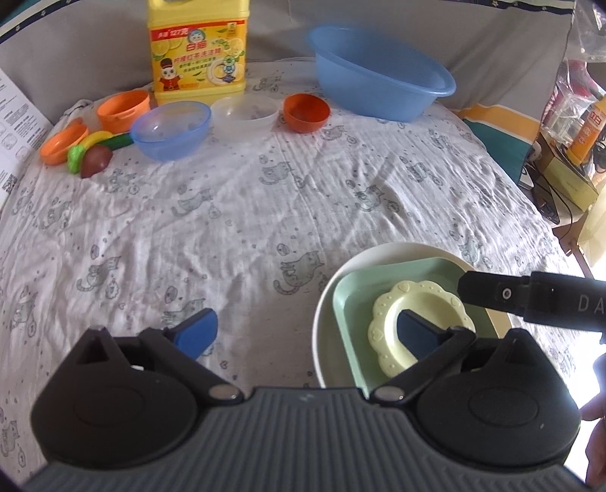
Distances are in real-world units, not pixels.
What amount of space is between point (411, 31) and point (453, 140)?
0.275 meters

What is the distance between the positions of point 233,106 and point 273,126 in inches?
2.53

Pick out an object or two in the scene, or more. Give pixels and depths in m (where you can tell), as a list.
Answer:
- yellow plate (386,314): 0.212 m
- orange bowl (306,111): 0.378 m
- big blue basin (383,75): 0.331 m
- clear bowl (244,113)
- blue bowl (170,130): 0.326 m
- yellow detergent jug (199,49): 0.309 m

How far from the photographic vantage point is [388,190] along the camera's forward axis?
1.046 ft

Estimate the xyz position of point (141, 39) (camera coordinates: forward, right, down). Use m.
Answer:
(0.367, -0.318, -0.395)

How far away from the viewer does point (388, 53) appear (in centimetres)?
47.5

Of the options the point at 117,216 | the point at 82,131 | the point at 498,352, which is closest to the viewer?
the point at 498,352

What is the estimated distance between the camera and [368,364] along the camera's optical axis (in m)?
0.191

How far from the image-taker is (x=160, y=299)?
208 millimetres

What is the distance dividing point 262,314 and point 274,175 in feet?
0.553

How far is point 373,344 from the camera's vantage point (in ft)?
0.645

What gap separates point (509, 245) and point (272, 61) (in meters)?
0.526

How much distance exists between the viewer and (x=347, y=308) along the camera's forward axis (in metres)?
0.217

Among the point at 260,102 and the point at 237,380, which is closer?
the point at 237,380

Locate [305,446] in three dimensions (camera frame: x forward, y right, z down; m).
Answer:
(0.044, 0.000, 0.040)

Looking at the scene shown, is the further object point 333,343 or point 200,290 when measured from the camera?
point 200,290

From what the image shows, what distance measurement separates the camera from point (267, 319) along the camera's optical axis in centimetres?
21.2

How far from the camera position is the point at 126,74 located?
16.28 inches
